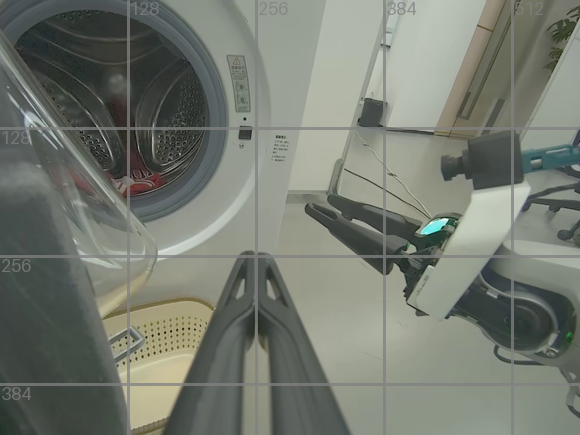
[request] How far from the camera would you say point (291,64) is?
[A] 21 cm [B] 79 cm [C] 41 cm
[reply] [C]
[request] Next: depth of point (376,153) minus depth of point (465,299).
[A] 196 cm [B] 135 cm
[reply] [A]
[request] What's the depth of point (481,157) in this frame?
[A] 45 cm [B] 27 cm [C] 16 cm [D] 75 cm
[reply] [C]
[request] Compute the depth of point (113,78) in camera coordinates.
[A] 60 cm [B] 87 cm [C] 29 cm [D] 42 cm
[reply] [A]
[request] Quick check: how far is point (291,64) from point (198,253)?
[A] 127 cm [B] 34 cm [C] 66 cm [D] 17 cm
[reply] [B]
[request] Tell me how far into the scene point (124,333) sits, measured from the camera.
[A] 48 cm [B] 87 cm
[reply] [A]
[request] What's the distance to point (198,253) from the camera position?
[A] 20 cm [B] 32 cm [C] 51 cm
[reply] [C]
